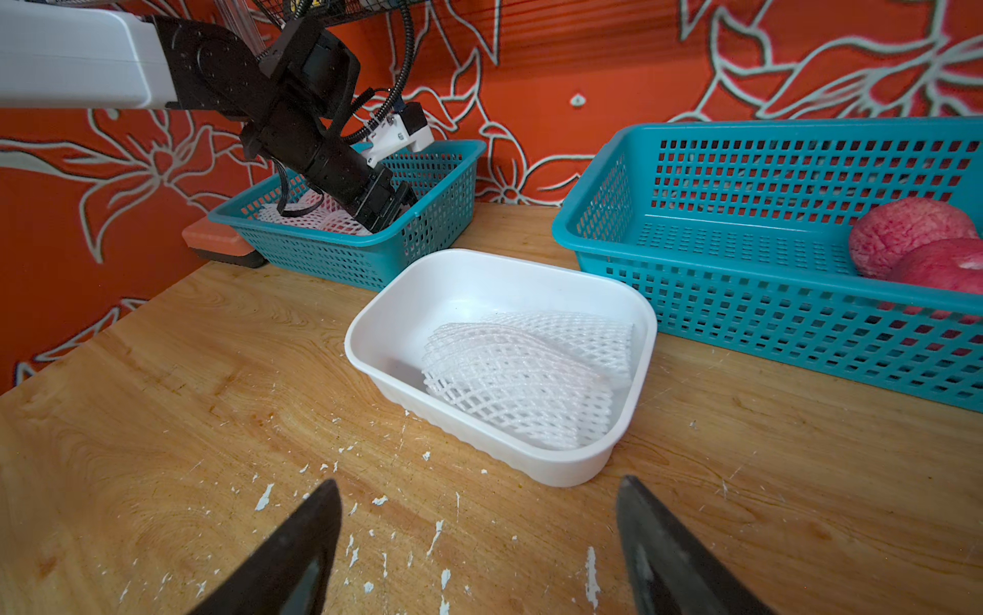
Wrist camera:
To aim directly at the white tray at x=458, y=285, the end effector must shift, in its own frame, down.
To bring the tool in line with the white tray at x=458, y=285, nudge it left.
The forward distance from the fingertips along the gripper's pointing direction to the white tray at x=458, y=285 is 0.305 m.
